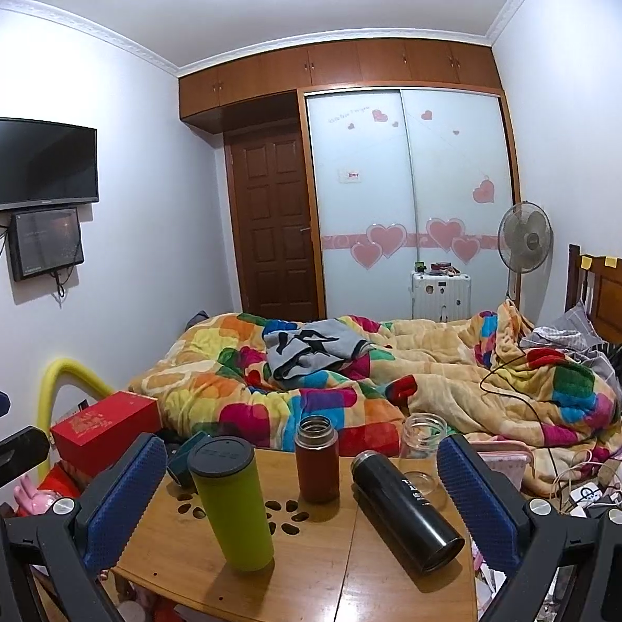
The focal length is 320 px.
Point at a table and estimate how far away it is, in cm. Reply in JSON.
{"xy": [253, 601], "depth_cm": 28.5}
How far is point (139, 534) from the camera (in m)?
0.379
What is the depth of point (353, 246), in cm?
226.5
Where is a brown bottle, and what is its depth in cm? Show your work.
Pixel: (317, 457)
Opposite edges: (296, 461), (338, 459)
Size in pixels = sqrt((338 - 296)**2 + (461 - 459)**2) = 42 px
Real size ~ 5.8 cm
Depth = focal length * real size / size in pixels = 320 * 5.8 / 42 = 44.2 cm
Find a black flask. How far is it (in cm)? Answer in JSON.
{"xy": [405, 510], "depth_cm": 34.5}
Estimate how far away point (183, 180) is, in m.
2.256
